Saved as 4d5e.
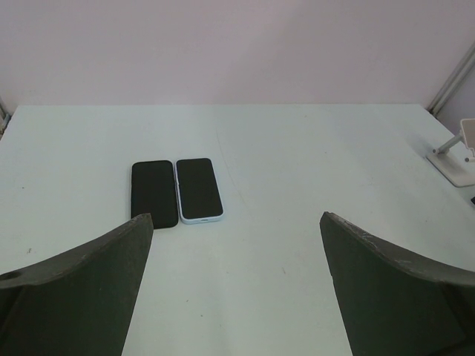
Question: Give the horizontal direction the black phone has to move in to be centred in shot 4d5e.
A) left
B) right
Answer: B)

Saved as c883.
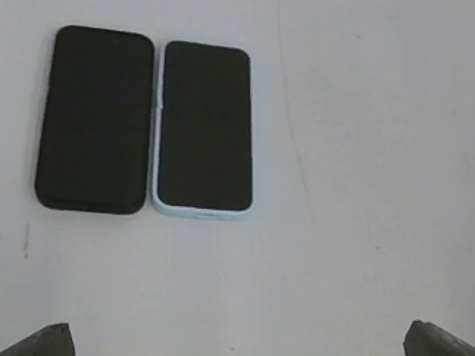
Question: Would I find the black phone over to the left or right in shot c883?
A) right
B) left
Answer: B)

